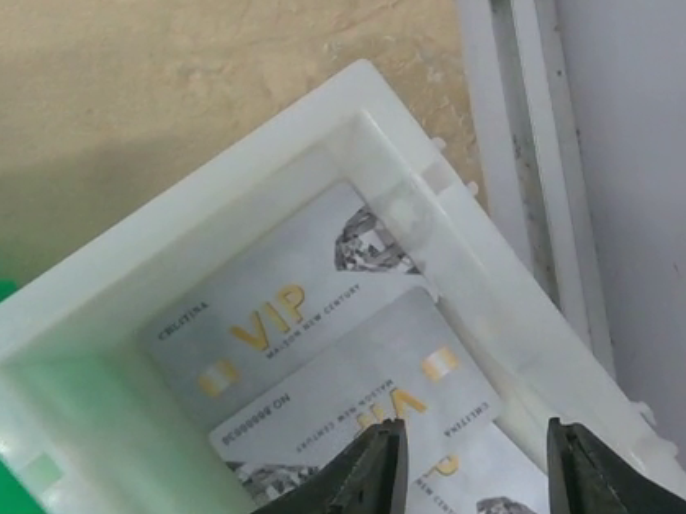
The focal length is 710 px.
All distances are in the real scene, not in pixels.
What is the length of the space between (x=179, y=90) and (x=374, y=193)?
8.0 centimetres

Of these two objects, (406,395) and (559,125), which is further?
(559,125)

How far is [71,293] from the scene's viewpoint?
17.6 cm

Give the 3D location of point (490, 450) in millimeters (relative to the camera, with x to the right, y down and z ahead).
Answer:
(52, 69, 245)

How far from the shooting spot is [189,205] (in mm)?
181

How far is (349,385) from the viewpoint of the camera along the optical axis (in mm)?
246

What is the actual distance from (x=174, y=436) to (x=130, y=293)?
0.063 meters

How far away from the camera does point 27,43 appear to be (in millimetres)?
260

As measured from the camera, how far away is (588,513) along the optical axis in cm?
9.3

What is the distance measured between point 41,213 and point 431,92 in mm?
138

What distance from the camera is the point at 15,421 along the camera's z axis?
0.171m

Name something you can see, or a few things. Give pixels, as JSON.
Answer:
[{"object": "white bin", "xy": [207, 239]}]

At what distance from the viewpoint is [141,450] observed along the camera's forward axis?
20.2cm

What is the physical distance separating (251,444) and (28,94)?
5.36 inches

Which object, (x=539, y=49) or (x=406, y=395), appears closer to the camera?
(x=406, y=395)

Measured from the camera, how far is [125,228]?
0.179 metres

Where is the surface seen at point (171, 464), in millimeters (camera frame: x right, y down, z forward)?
(-48, 59, 215)
